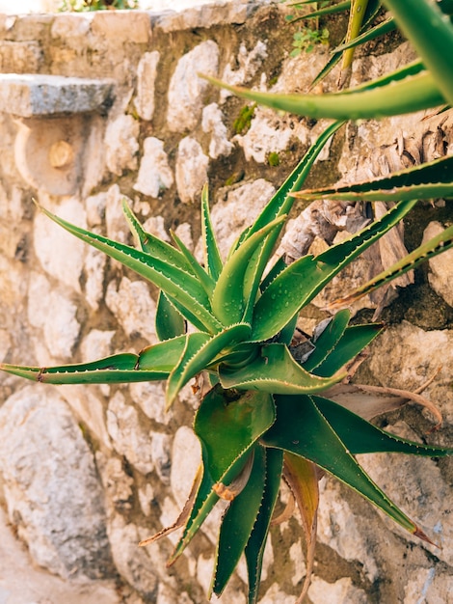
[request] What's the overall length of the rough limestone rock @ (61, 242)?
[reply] 0.26 m
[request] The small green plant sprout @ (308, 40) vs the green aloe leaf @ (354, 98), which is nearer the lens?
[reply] the green aloe leaf
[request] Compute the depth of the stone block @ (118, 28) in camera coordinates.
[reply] 2.86 m
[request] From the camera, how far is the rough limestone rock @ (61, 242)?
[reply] 3.20 m
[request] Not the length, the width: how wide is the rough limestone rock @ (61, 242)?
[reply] 0.15 m
